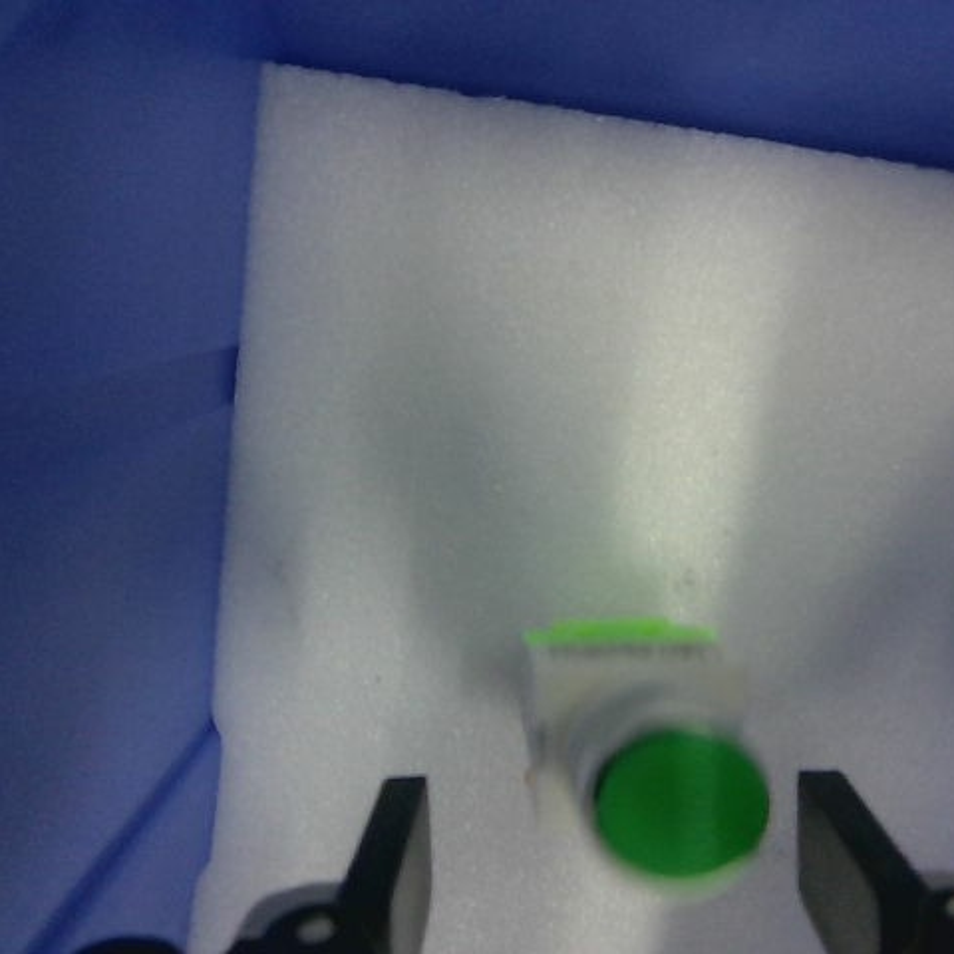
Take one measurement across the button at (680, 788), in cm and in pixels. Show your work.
True size ≈ 2.8 cm
Endpoints: (680, 728), (680, 879)
Size in pixels = 879 - 728 = 151 px
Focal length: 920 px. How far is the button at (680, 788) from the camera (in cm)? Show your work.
Depth = focal length · true size / size in pixels = 920 · 2.8 / 151 = 17.1 cm
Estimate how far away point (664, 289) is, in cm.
19.8
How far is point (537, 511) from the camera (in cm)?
21.0
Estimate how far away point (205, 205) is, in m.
0.176
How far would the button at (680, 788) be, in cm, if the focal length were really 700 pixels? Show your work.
Depth = focal length · true size / size in pixels = 700 · 2.8 / 151 = 13.0 cm
